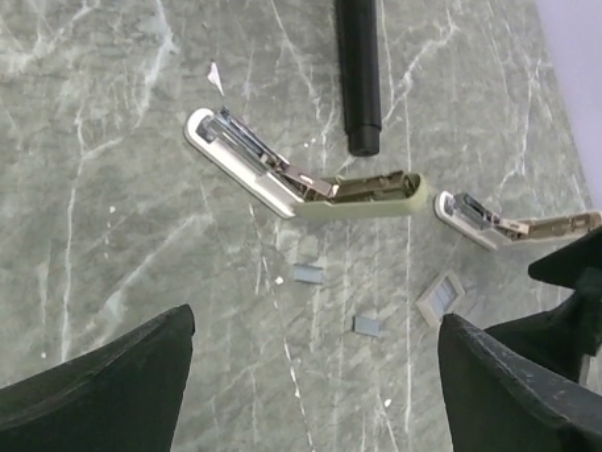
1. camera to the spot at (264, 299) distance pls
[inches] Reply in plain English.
I'd estimate 14.9 in.
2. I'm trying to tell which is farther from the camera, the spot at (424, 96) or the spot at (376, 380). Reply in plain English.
The spot at (424, 96) is deeper.
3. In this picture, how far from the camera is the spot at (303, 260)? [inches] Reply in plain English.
Roughly 16.1 in.
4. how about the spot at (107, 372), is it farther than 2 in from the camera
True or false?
true
